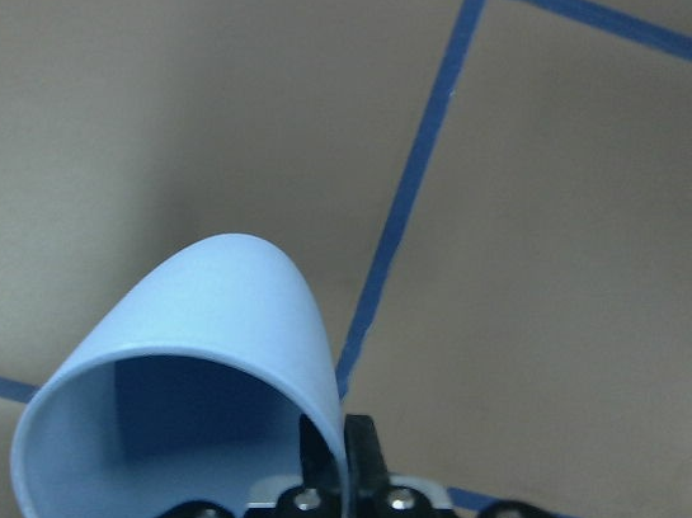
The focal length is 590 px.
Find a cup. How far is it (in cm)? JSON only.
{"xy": [174, 408], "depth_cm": 20.2}
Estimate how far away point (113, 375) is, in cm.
19.0
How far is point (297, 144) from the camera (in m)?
0.267
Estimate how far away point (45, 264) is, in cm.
26.8
